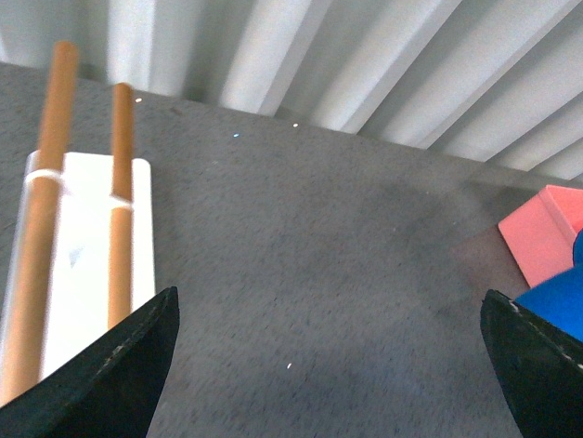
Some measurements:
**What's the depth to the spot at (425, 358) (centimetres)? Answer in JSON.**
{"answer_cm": 42.8}

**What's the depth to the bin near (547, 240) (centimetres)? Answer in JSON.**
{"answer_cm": 58.0}

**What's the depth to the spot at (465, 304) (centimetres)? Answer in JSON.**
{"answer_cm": 50.6}

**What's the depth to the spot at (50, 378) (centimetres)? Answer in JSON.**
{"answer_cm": 6.6}

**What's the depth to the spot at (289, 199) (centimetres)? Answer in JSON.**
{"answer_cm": 47.7}

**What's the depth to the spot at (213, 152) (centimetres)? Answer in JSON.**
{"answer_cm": 46.8}

